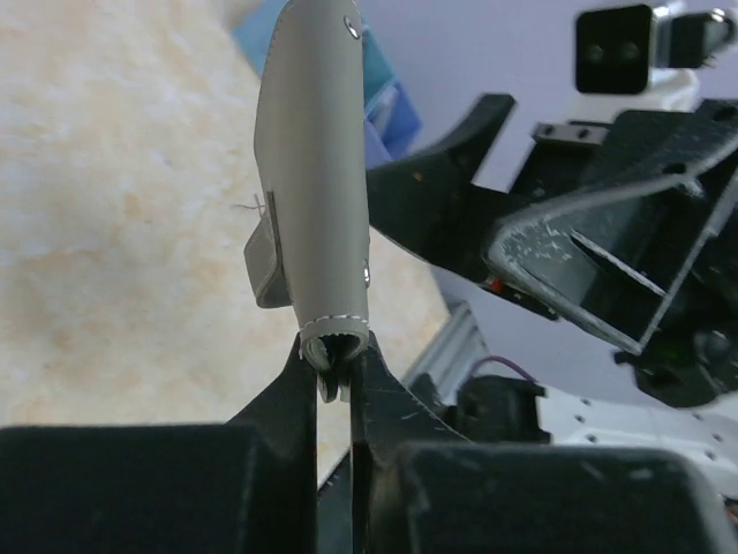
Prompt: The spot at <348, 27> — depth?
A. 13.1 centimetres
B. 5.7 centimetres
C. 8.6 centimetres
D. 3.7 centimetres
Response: A

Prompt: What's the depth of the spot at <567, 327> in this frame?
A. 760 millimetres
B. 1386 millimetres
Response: A

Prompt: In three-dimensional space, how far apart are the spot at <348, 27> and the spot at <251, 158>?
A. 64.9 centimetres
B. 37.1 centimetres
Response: B

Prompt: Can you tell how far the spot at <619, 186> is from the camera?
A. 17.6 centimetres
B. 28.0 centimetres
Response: A

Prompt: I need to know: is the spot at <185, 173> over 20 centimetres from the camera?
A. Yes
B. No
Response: A

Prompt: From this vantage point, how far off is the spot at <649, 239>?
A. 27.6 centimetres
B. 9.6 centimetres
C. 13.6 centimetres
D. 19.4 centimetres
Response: D

